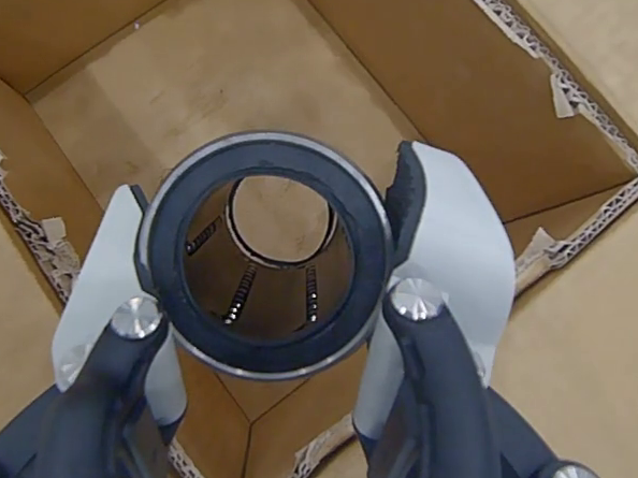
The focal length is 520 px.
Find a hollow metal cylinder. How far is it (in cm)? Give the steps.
Location: (266, 341)
Edges: (203, 146), (337, 361)
Size in the image = √((337 - 203)² + (361 - 146)²) = 253 px
Physical size ≈ 4.7 cm
Distance = focal length × physical size / size in the image = 520 × 4.7 / 253 = 9.7 cm
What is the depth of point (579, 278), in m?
0.20
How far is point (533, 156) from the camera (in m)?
0.28
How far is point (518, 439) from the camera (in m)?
0.07
